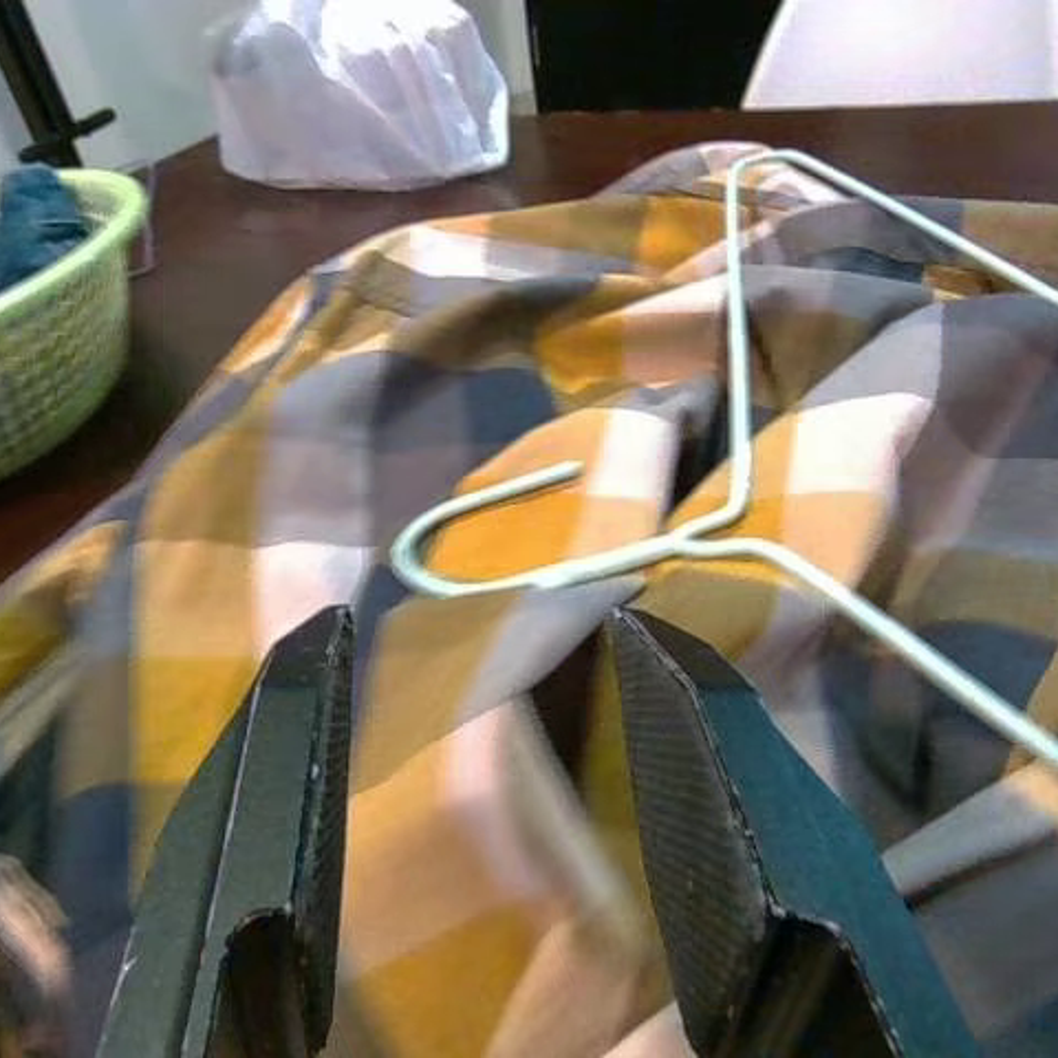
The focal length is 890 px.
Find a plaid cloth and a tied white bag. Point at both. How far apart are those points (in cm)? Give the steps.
Plaid cloth: pixel (466, 351), depth: about 25.7 cm
Tied white bag: pixel (338, 93), depth: about 60.1 cm
Offset across the image: about 24.3 cm
Depth offset = 60.1 - 25.7 = 34.4 cm
Straight-line distance = sqrt(offset across the image^2 + depth offset^2) = sqrt(24.3^2 + 34.4^2) = 42.1 cm
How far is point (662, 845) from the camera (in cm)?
8.8
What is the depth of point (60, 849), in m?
0.179
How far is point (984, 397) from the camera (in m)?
0.210
